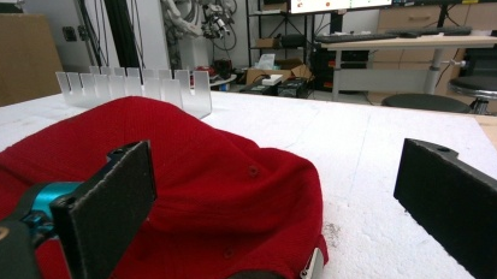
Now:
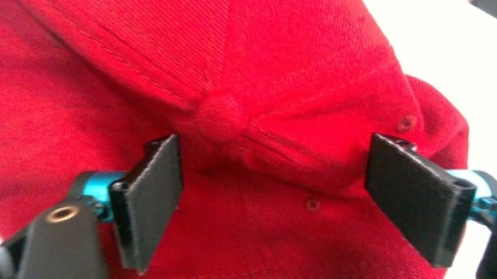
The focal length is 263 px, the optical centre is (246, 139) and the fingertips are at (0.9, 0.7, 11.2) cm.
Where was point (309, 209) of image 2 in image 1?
[226, 257]
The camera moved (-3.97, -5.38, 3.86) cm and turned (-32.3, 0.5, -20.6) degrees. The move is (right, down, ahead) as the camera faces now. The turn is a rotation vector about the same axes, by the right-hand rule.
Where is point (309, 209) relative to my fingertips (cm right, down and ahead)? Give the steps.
Match in image 1: (226, 257)
Lens distortion: small
With the camera's turn undone = (226, 257) rotated by (32.3, -0.5, 20.6) degrees = (214, 91)
Disparity in y = 91 - 209 = -118 px
Pixels from centre = 91 - 139 = -48 px
Depth = (focal length * move down - pixels from centre * move ahead) / disparity = (263 * (-5.38) - (-48) * 3.86) / (-118) = (-1414.94 - (-185.28)) / (-118) = -1229.66 / (-118) = 10.4 cm
Right of the camera = (x - centre x) * depth / focal length = (309 - 246) * 10.4 / 263 = 2.5 cm
Down from the camera = (y - centre y) * depth / focal length = (209 - 139) * 10.4 / 263 = 2.8 cm
Offset = (right, down, depth) - fingertips = (2.5, 2.8, 10.4) - (0.9, 0.7, 11.2) = (1.6, 2.1, -0.8) cm
Between the fingers? maybe
